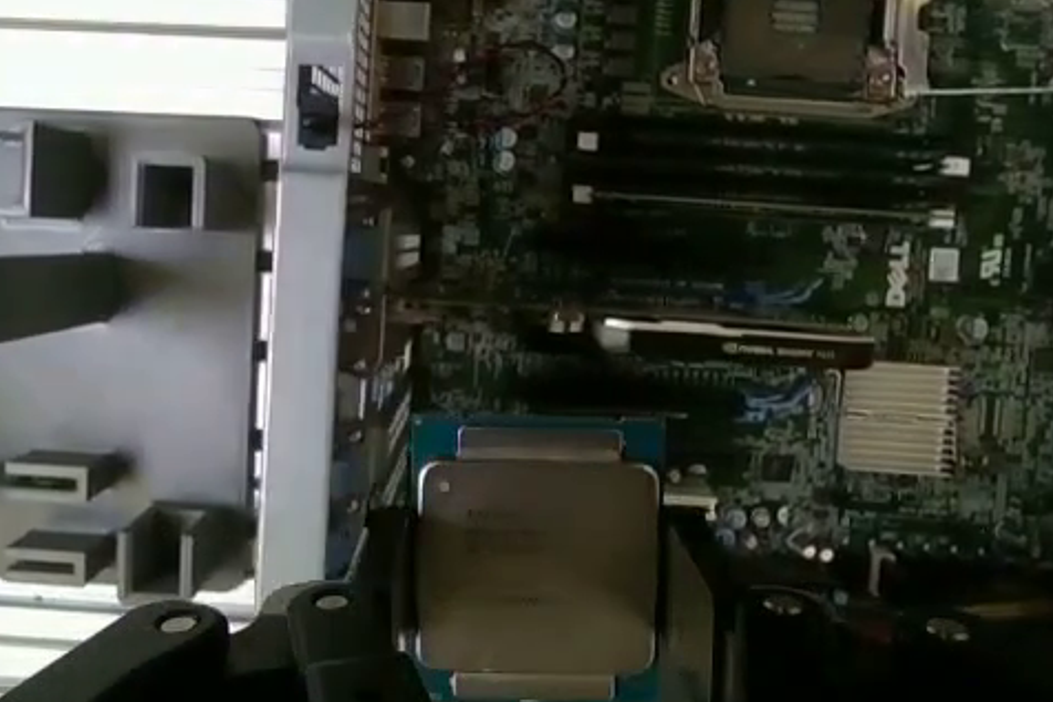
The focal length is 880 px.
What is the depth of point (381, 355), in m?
0.256
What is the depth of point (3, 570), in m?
0.387
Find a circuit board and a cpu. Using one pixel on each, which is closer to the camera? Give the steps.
Circuit board: pixel (512, 129), depth ≈ 34.7 cm
Cpu: pixel (534, 568), depth ≈ 15.6 cm
Depths: 15.6 < 34.7
Closer to the camera: cpu
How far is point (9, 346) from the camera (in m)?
0.383
